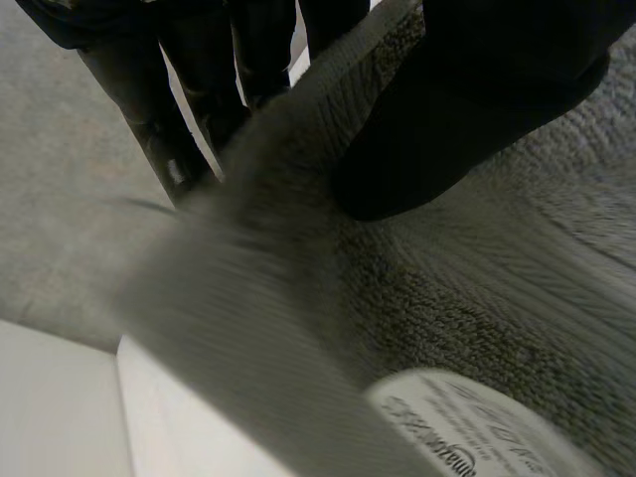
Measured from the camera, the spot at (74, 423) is 42.9cm away.
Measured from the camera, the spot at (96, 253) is 58.8cm away.
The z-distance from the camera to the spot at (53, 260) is 56.1cm.
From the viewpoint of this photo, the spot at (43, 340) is 54.7cm away.
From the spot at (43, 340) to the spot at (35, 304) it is 5.6cm.
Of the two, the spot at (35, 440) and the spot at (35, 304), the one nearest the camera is the spot at (35, 440).
